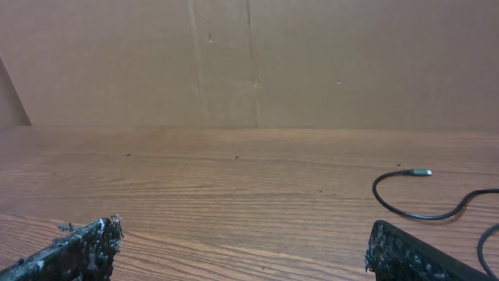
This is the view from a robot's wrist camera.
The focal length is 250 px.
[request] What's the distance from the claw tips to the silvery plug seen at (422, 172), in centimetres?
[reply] The gap is 42.7 cm.
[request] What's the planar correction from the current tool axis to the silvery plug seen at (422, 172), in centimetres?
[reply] The gripper should go 28.4 cm to the right and 15.0 cm down.
